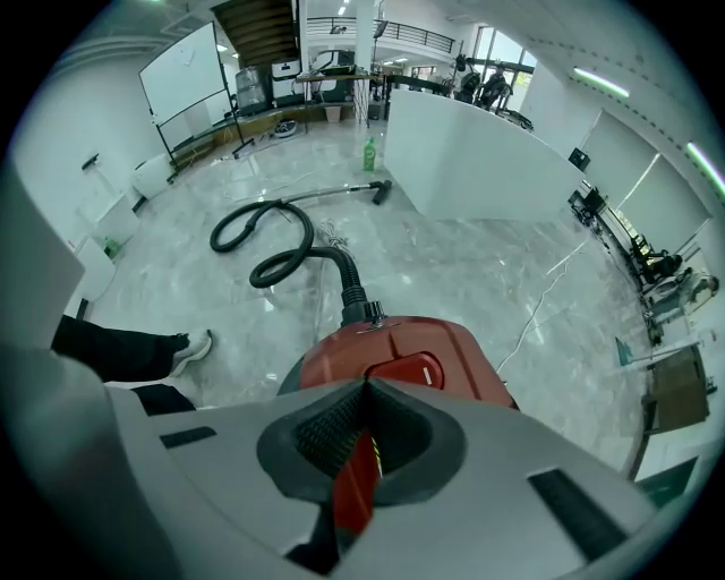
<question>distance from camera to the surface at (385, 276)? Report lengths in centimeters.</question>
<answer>About 67.5 cm from the camera.</answer>
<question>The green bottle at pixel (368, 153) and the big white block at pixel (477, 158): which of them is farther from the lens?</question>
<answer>The farther one is the green bottle.</answer>
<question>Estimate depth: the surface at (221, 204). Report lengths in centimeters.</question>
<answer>Around 91.7 cm.</answer>
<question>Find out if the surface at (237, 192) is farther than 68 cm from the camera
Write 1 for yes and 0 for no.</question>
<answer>1</answer>
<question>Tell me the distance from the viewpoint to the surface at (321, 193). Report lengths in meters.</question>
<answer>That's 0.860 m.</answer>
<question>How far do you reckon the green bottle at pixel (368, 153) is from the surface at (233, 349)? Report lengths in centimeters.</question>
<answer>Just about 139.2 cm.</answer>
